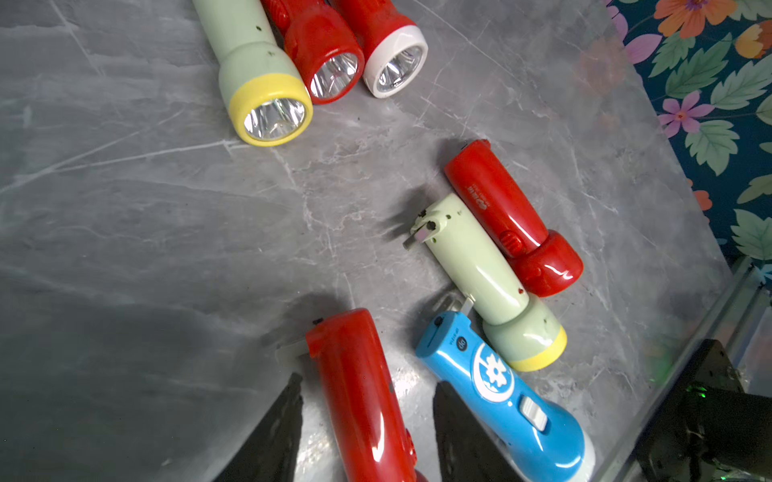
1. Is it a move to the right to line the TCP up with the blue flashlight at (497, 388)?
yes
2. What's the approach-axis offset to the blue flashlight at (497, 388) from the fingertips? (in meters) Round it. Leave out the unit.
0.05
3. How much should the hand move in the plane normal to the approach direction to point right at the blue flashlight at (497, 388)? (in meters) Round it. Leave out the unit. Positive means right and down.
0.07, 0.06
